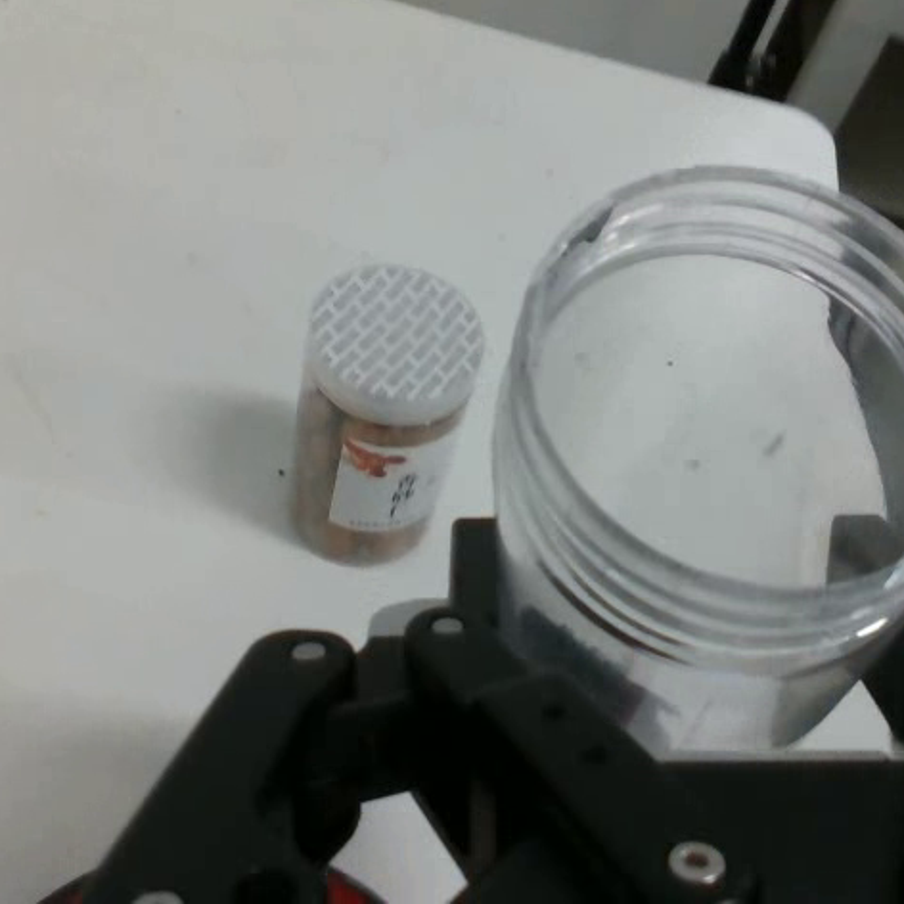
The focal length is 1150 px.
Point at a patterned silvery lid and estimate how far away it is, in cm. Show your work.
Location: (397, 339)
Endpoints: (311, 328), (480, 362)
Span in pixels = sqrt((480 - 311)^2 + (362 - 328)^2) = 172 px
True span: about 6.0 cm
Distance = focal length * true span / span in pixels = 1150 * 6.0 / 172 = 40.1 cm
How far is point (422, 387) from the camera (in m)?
0.40
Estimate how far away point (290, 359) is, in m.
0.54
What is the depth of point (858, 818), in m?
0.11
